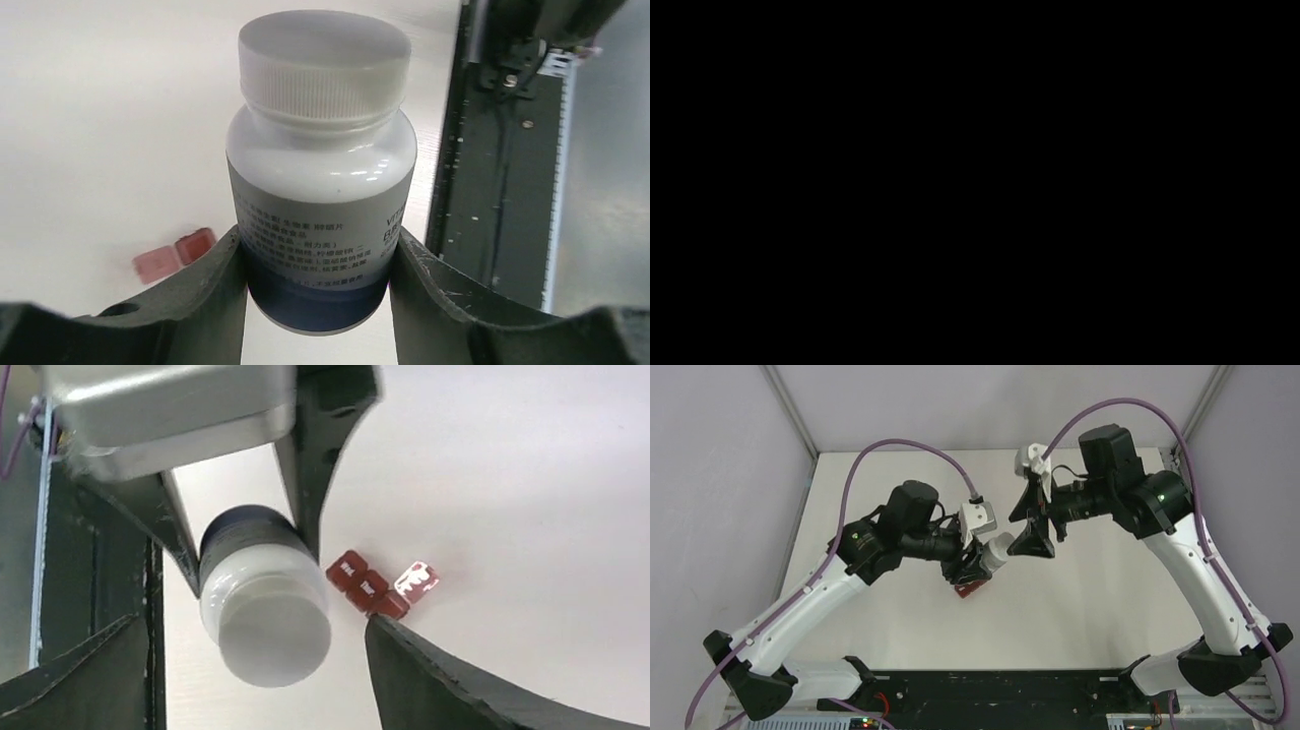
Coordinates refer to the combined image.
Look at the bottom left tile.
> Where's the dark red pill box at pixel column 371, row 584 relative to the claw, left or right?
right
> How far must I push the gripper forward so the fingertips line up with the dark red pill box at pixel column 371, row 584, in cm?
22.1
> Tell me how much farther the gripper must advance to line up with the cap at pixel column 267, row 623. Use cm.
1.1
